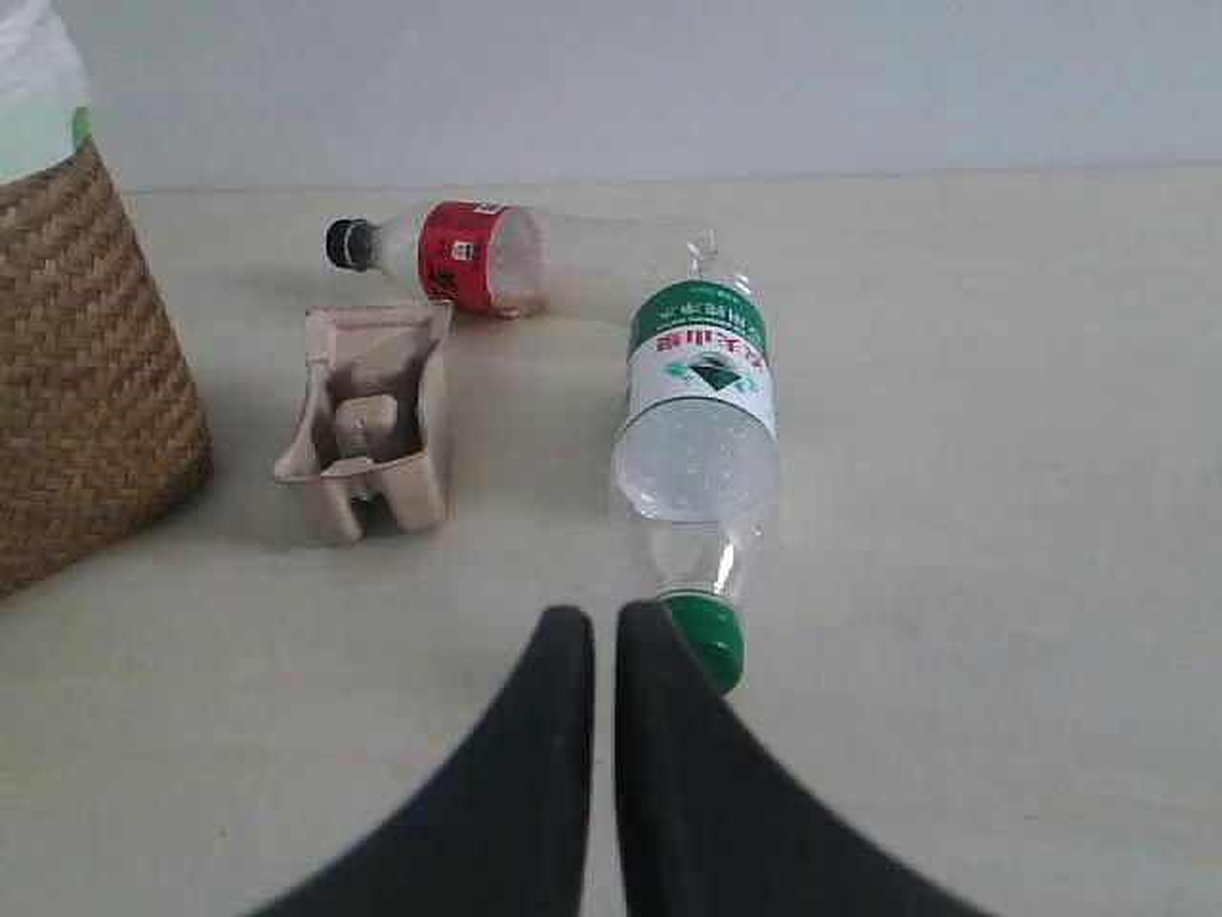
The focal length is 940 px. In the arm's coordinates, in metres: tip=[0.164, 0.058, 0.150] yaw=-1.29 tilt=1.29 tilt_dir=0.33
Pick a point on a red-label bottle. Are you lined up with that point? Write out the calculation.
Red-label bottle: at (518, 258)
Where the gripper would land if it went straight down: below the image
Gap right in the image ~ -0.065 m
Gap up in the image ~ 0.386 m
Image right, in the arm's axes = (cos(yaw), sin(yaw)) = (cos(-1.29), sin(-1.29)) = (0.277, -0.961)
Image up, in the arm's axes = (-sin(yaw), cos(yaw)) = (0.961, 0.277)
Move = gap right * image right + gap up * image up = -0.065 * (0.277, -0.961) + 0.386 * (0.961, 0.277) = (0.353, 0.169) m
Goal = tip + move = (0.164, 0.058) + (0.353, 0.169) = (0.517, 0.227) m
Distance to move = sqrt(0.353**2 + 0.169**2) = 0.391 m
Lined up (within 0.02 m)? 0.391 >= 0.02, so no
